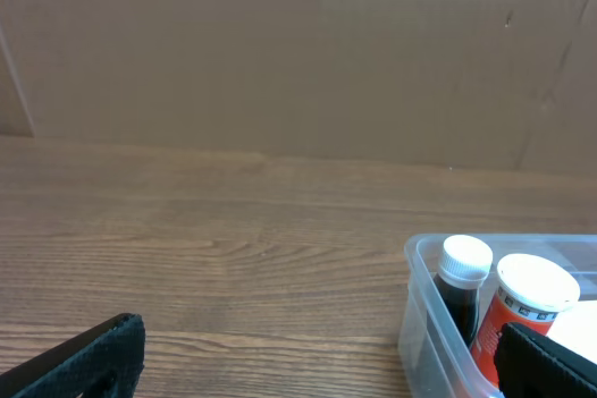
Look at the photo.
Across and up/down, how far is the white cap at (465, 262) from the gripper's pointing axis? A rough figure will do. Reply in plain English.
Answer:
Move 9 centimetres right and 5 centimetres down.
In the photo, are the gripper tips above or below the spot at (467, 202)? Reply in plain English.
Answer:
The gripper tips appear below the spot at (467, 202) in the photo.
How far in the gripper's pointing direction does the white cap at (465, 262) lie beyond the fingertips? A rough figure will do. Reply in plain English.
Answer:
11 centimetres more.
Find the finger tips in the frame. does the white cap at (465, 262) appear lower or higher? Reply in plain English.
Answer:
The white cap at (465, 262) is higher in the frame.
